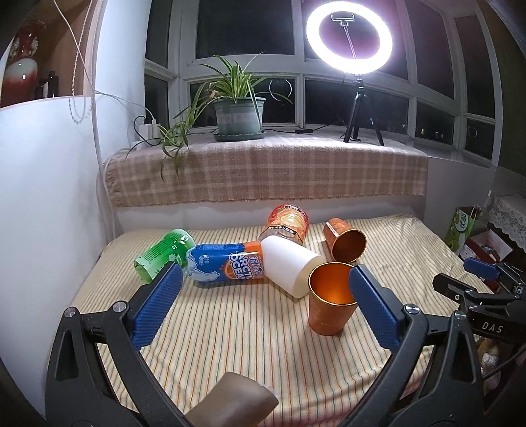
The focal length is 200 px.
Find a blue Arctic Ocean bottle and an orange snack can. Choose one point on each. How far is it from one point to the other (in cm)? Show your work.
Blue Arctic Ocean bottle: pixel (227, 262), depth ≈ 29.8 cm
Orange snack can: pixel (286, 223), depth ≈ 34.6 cm
Difference across the image ≈ 11.0 cm
Depth difference = 34.6 − 29.8 = 4.8 cm
Straight-line distance = √(difference across the image² + depth difference²) = √(11.0² + 4.8²) = 12.0 cm
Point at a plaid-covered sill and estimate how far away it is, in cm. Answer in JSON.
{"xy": [263, 174], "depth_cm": 45.5}
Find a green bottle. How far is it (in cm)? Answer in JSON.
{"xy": [162, 255], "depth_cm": 30.3}
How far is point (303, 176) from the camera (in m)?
0.459
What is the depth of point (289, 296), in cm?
29.2
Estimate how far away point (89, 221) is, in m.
0.375
